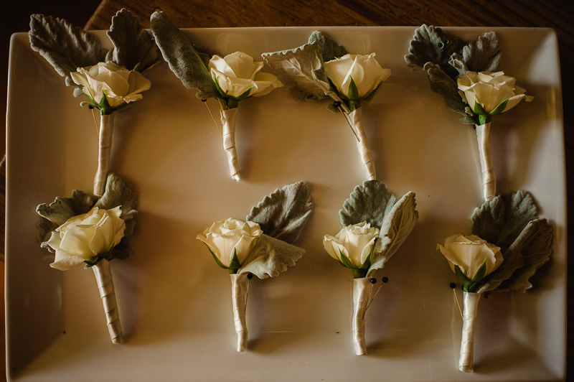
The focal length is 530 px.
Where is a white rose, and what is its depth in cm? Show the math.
Pixel: (111, 83)
Endpoints: (69, 74), (148, 88)
Apparent size = √((148 − 69)² + (88 − 74)²) = 80 px
Actual size ≈ 4.6 cm
Depth = focal length × actual size / apparent size = 530 × 4.6 / 80 = 30.5 cm
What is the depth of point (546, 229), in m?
0.311
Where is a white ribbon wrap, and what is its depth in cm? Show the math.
Pixel: (108, 299)
Endpoints: (100, 261), (118, 342)
Apparent size = √((118 − 100)² + (342 − 261)²) = 83 px
Actual size ≈ 4.9 cm
Depth = focal length × actual size / apparent size = 530 × 4.9 / 83 = 31.3 cm
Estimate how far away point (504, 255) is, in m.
0.311
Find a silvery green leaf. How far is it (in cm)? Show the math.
Pixel: (182, 57)
Endpoints: (152, 14), (211, 97)
Apparent size = √((211 − 152)² + (97 − 14)²) = 102 px
Actual size ≈ 5.9 cm
Depth = focal length × actual size / apparent size = 530 × 5.9 / 102 = 30.7 cm
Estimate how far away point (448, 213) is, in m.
0.324
